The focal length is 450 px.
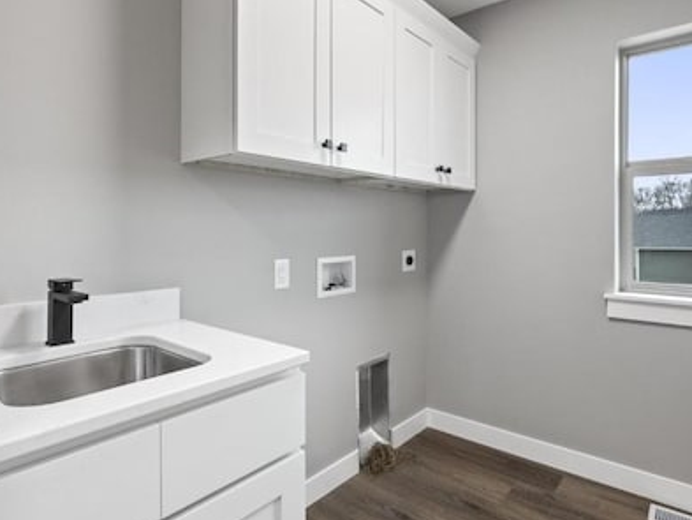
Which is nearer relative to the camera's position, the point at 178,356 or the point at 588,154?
the point at 178,356

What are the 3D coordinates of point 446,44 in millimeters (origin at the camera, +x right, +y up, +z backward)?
(560, 1181, -2343)

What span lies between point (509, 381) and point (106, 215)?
2.17 m

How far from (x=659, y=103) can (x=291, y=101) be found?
1.86 metres

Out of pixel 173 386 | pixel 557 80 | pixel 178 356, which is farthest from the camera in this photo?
pixel 557 80

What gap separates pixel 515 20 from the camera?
2.41 meters

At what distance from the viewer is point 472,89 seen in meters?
2.57

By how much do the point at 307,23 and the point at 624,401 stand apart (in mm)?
2257

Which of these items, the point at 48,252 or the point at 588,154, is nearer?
the point at 48,252

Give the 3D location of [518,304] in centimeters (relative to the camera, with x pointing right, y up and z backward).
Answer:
(99, -24, -250)

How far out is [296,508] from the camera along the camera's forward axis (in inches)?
50.2

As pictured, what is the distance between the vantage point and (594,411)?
2.26m

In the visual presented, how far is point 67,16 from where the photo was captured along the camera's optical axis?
55.4 inches

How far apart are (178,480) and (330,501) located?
137 cm

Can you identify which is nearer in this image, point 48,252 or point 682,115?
point 48,252

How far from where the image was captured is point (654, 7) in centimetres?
197

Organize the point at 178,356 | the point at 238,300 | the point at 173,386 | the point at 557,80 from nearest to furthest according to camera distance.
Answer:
the point at 173,386, the point at 178,356, the point at 238,300, the point at 557,80

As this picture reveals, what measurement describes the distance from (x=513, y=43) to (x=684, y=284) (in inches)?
61.9

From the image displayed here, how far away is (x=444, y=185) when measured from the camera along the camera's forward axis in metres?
2.41

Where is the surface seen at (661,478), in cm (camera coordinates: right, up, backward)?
(150, -103, -207)

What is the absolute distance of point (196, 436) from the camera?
1048 mm

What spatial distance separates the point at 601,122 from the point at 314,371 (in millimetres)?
1896

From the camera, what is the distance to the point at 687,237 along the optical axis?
2044mm
